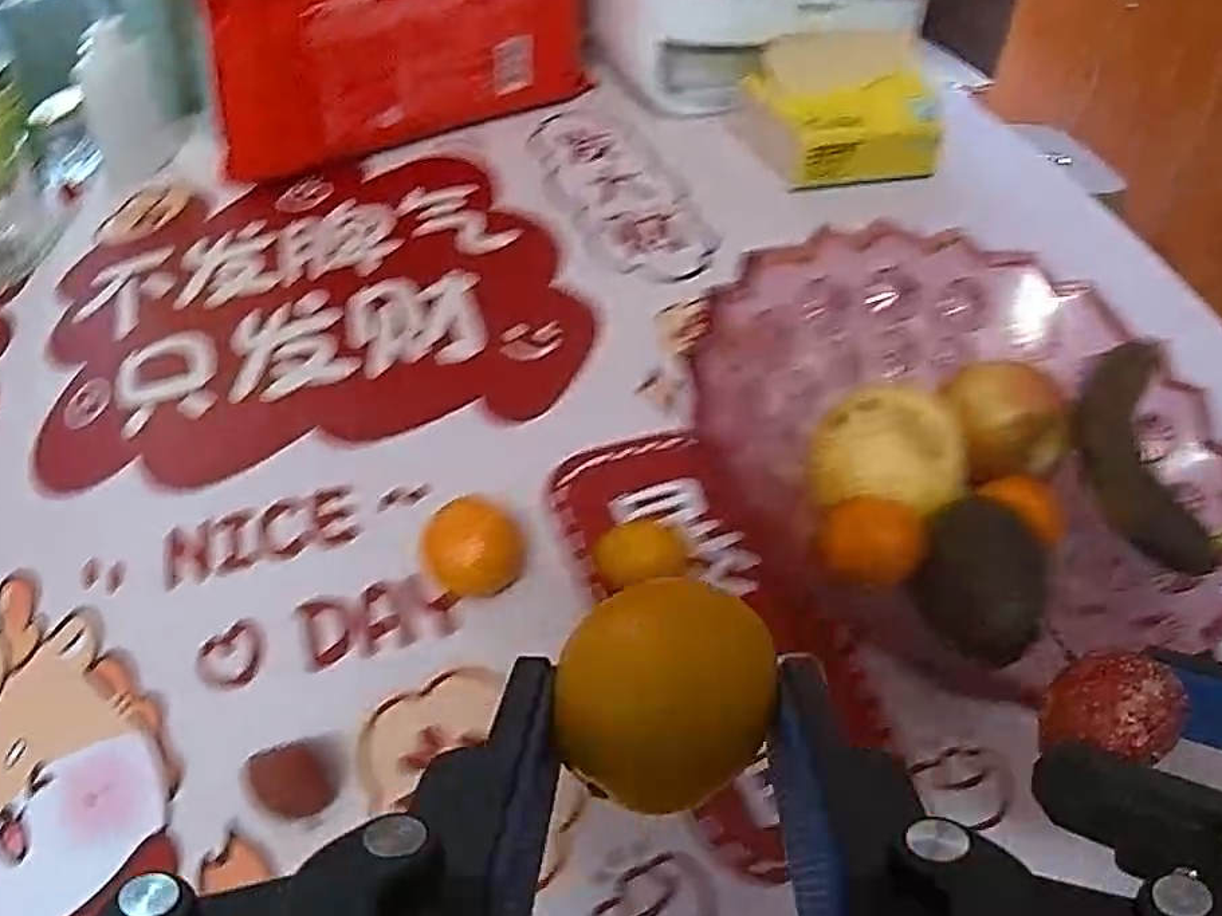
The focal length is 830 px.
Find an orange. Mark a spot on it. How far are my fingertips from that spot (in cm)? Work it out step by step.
Where the fingertips would meet: pixel (649, 691), depth ≈ 13.1 cm
Orange: pixel (663, 698), depth ≈ 10.3 cm
Forward = object depth − fingertip depth = 10.3 − 13.1 = -2.8 cm
Right of the fingertips ≈ 0.2 cm
Down from the fingertips ≈ -0.6 cm
Distance = √(forward² + right² + down²) = √((-2.8)² + 0.2² + (-0.6)²) = 2.9 cm
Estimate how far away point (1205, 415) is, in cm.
34.8
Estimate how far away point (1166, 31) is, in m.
1.465
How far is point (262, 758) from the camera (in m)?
0.254
